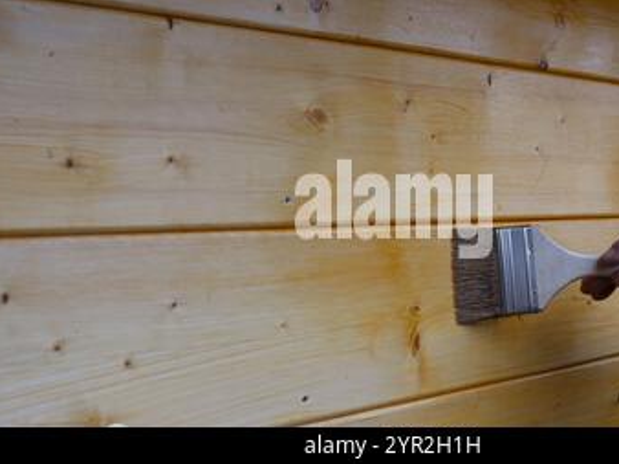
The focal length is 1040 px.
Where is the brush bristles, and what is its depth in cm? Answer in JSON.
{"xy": [475, 285], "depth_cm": 87.9}
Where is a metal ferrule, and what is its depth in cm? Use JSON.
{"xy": [517, 270], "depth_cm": 87.4}
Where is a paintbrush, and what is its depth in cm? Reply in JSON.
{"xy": [533, 272], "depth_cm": 88.0}
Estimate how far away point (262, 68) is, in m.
0.79
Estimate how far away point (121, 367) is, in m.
0.73
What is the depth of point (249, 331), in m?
0.77
